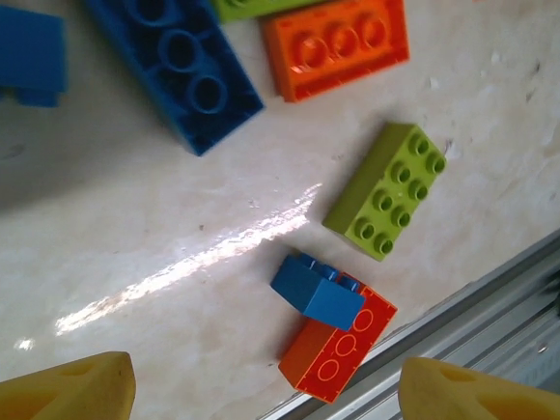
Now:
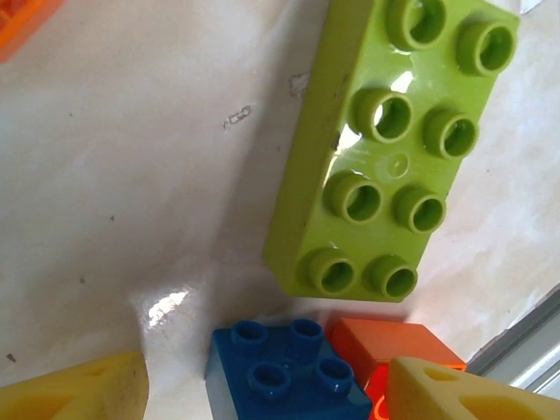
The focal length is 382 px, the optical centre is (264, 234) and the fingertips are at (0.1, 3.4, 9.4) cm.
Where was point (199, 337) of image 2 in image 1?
[278, 256]
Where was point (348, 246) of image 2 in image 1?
[375, 220]
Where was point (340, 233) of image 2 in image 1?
[374, 213]
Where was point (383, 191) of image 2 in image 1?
[393, 202]
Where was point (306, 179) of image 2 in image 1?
[364, 189]
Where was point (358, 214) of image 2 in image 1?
[383, 207]
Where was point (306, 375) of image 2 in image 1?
[339, 279]
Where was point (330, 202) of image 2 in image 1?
[374, 198]
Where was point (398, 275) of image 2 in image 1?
[387, 242]
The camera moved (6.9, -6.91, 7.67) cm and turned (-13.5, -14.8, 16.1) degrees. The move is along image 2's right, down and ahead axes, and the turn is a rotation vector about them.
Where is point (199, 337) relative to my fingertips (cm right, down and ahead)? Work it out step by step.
Same point in image 1: (278, 256)
Lens distortion: small
With the camera's turn undone = (278, 256) rotated by (13.5, 14.8, -16.1) degrees = (373, 145)
Disparity in y = 145 - 337 = -192 px
Pixels from centre = 145 - 234 = -89 px
Depth = (focal length * move down - pixels from centre * move ahead) / disparity = (382 * (-6.91) - (-89) * 7.67) / (-192) = (-2639.62 - (-682.63)) / (-192) = -1956.99 / (-192) = 10.2 cm
Right of the camera = (x - centre x) * depth / focal length = (199 - 264) * 10.2 / 382 = -1.7 cm
Down from the camera = (y - centre y) * depth / focal length = (337 - 234) * 10.2 / 382 = 2.8 cm
From the fingertips = (right, down, depth) - fingertips = (-1.7, 2.8, 10.2) - (0.1, 3.4, 9.4) = (-1.8, -0.6, 0.8) cm
Between the fingers? maybe
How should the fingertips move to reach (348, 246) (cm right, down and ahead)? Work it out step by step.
Same point in image 1: (375, 220)
Lens distortion: small
With the camera's turn undone = (375, 220) rotated by (13.5, 14.8, -16.1) degrees = (478, 69)
Disparity in y = 69 - 246 = -177 px
Pixels from centre = 69 - 234 = -165 px
Depth = (focal length * move down - pixels from centre * move ahead) / disparity = (382 * (-6.91) - (-165) * 7.67) / (-177) = (-2639.62 - (-1265.55)) / (-177) = -1374.07 / (-177) = 7.8 cm
Right of the camera = (x - centre x) * depth / focal length = (348 - 264) * 7.8 / 382 = 1.7 cm
Down from the camera = (y - centre y) * depth / focal length = (246 - 234) * 7.8 / 382 = 0.2 cm
From the fingertips = (right, down, depth) - fingertips = (1.7, 0.2, 7.8) - (0.1, 3.4, 9.4) = (1.6, -3.2, -1.6) cm
Between the fingers? no
